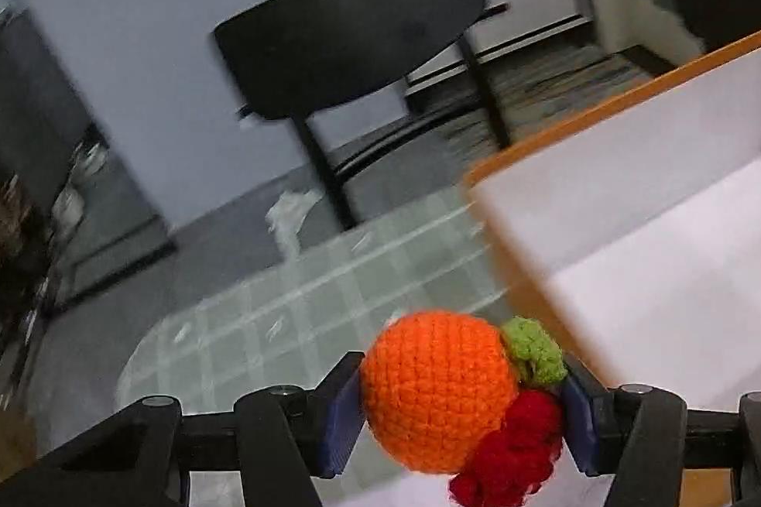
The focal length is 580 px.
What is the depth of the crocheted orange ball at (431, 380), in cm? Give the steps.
Actual size ≈ 3.4 cm
Edge pixels: (380, 335), (489, 432)
Size in the image = √((489 - 380)² + (432 - 335)²) = 146 px
Distance = focal length × actual size / size in the image = 580 × 3.4 / 146 = 13.5 cm
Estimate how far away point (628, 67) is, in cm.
197.4
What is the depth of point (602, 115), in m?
0.356
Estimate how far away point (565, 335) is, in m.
0.264
